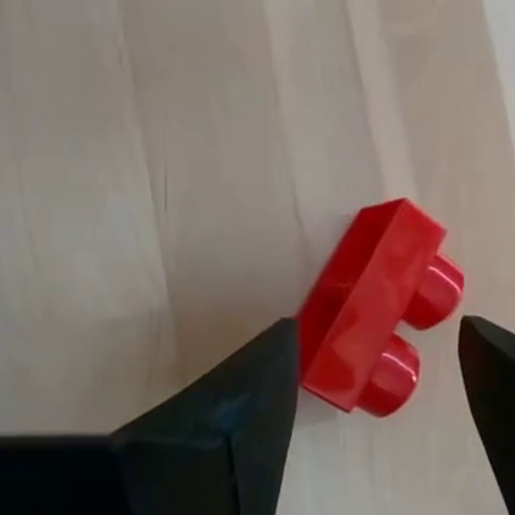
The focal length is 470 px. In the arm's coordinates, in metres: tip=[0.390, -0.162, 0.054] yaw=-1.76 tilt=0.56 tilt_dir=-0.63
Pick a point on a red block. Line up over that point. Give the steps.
Red block: at (389, 281)
Spot straight below the gripper: (341, 335)
Gap right in the image ~ 0.015 m
Gap up in the image ~ 0.015 m
Image right, in the arm's axes = (cos(yaw), sin(yaw)) = (cos(-1.76), sin(-1.76)) = (-0.188, -0.982)
Image up, in the arm's axes = (-sin(yaw), cos(yaw)) = (0.982, -0.188)
Move = gap right * image right + gap up * image up = 0.015 * (-0.188, -0.982) + 0.015 * (0.982, -0.188) = (0.012, -0.018) m
Target = tip + move = (0.390, -0.162) + (0.012, -0.018) = (0.402, -0.180) m
Distance to move = sqrt(0.012**2 + (-0.018)**2) = 0.022 m
Lined up before moving (within 0.02 m)? 0.022 >= 0.02, so no
